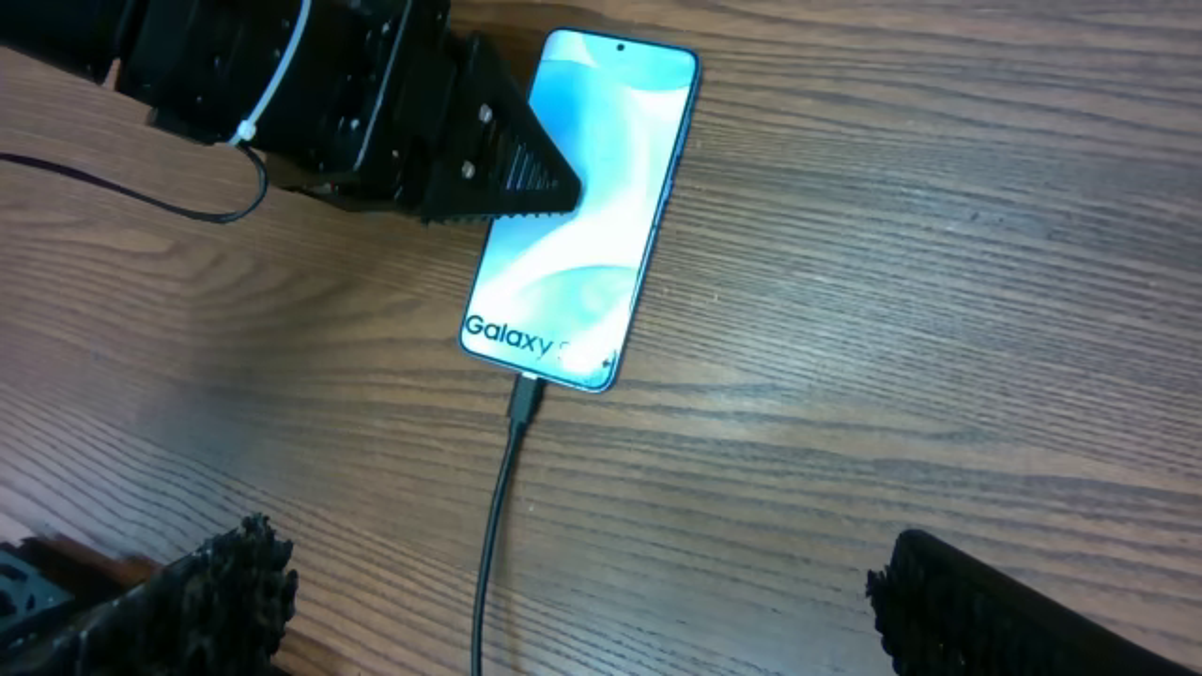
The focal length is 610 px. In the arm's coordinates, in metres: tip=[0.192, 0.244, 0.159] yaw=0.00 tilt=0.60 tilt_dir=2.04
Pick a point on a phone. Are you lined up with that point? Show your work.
Phone: at (553, 299)
Going straight down, the gripper lands at: (717, 457)
Offset right in the picture ≈ -0.072 m
Offset up in the picture ≈ 0.068 m
Picture right, in the arm's axes = (cos(yaw), sin(yaw)) = (cos(0.00), sin(0.00)) = (1.000, 0.000)
Picture up, in the arm's axes = (-sin(yaw), cos(yaw)) = (0.000, 1.000)
Move = offset right · picture right + offset up · picture up = -0.072 · (1.000, 0.000) + 0.068 · (0.000, 1.000) = (-0.072, 0.068) m
Goal = tip + move = (0.192, 0.244) + (-0.072, 0.068) = (0.120, 0.312) m
Distance to move = √((-0.072)² + 0.068²) = 0.099 m
Lined up (within 0.02 m)? 0.099 ≥ 0.02, so no
